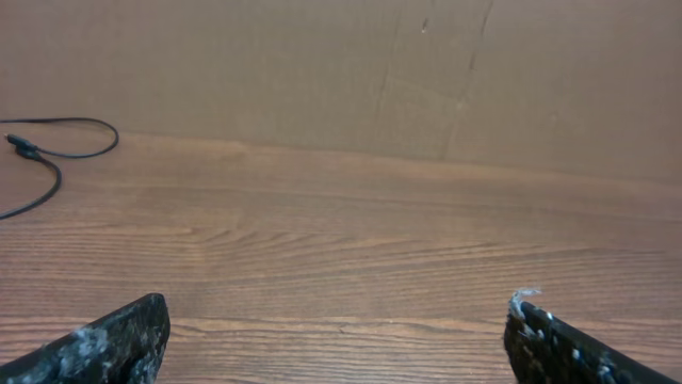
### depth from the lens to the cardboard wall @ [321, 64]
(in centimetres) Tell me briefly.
About 55.7 cm.

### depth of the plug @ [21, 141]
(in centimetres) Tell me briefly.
About 46.2 cm.

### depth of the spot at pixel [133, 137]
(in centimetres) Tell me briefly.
About 55.7 cm.

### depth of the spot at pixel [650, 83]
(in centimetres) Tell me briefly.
About 64.1 cm.

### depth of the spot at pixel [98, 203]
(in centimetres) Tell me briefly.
About 39.5 cm.

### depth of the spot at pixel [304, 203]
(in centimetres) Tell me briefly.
About 46.0 cm.

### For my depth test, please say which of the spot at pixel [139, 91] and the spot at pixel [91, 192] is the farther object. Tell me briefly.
The spot at pixel [139, 91], I'd say.

